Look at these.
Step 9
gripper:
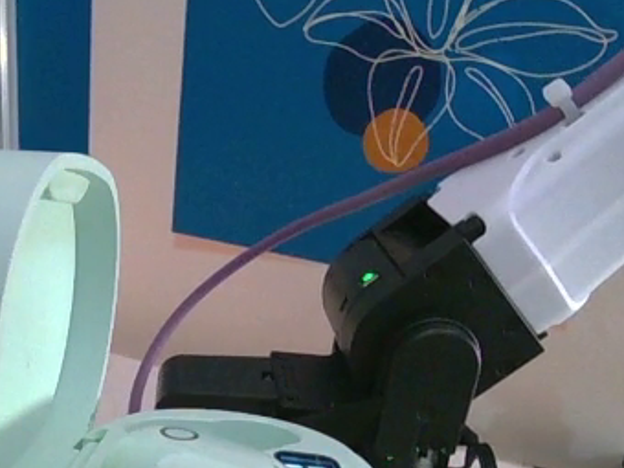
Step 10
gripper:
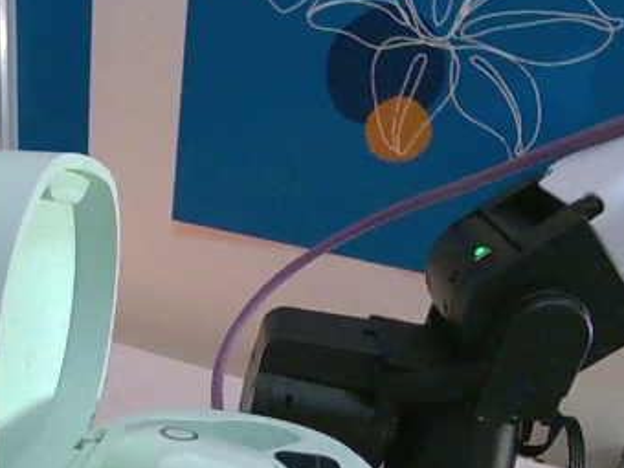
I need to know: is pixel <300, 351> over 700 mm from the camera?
No.
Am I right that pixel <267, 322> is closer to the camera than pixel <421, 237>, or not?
Yes.
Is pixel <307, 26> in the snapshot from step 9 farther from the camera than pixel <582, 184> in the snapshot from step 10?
Yes.
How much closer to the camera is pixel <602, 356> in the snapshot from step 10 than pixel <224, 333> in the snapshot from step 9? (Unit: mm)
522
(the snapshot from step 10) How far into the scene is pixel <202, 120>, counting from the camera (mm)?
762
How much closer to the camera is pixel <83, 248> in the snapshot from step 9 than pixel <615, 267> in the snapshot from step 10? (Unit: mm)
167
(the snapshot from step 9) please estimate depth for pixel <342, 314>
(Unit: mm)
288
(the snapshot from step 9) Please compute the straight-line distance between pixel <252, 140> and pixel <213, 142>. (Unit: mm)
44
